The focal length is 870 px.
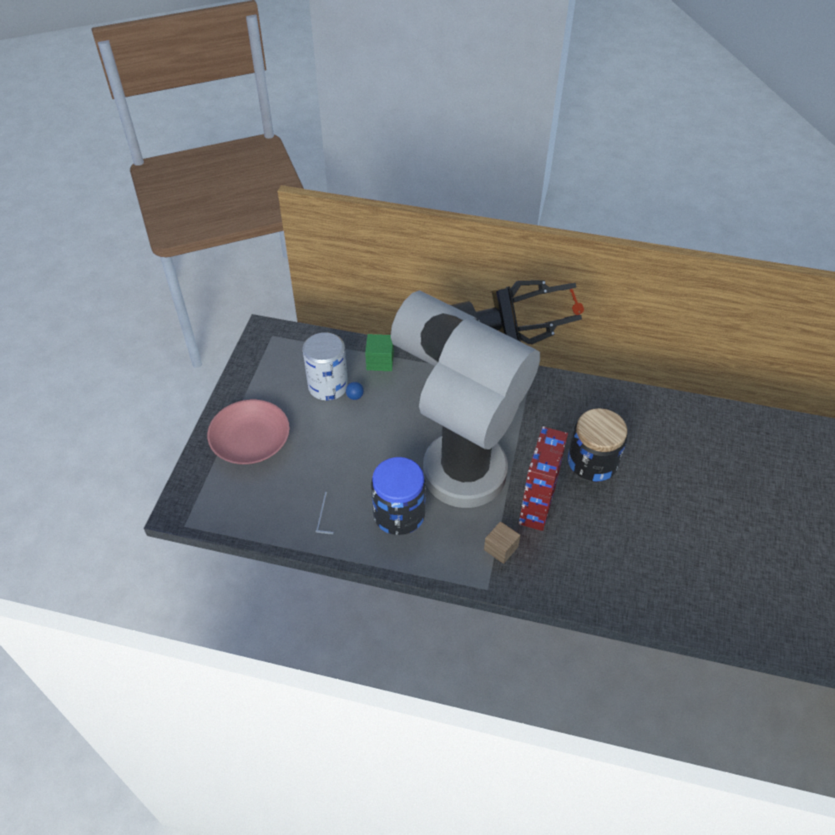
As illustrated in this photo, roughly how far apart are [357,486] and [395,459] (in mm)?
130

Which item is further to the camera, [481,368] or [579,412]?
[579,412]

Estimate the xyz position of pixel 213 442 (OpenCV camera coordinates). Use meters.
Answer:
(-0.355, 0.044, 1.517)

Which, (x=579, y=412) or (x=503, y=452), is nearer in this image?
(x=503, y=452)

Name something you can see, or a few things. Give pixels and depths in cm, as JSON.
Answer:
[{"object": "jar", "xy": [398, 496], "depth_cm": 134.4}, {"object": "bowl", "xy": [248, 432], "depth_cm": 155.3}]

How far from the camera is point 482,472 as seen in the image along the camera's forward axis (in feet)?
4.730

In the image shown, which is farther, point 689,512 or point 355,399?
point 355,399

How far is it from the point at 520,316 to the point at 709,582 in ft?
2.449

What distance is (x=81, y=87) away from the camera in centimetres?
354.9

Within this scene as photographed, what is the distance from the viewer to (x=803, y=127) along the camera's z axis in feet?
11.113

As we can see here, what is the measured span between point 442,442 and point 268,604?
36.22 inches

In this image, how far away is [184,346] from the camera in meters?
2.663

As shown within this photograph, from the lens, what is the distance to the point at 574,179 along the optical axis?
3181 mm

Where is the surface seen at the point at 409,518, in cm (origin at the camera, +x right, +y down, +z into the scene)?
(-1.3, 16.2, 138.9)

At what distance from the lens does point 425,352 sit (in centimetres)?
151.0

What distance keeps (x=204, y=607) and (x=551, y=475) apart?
1.150 metres

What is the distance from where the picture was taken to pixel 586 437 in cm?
142.8

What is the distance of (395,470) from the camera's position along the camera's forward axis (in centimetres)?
137.4
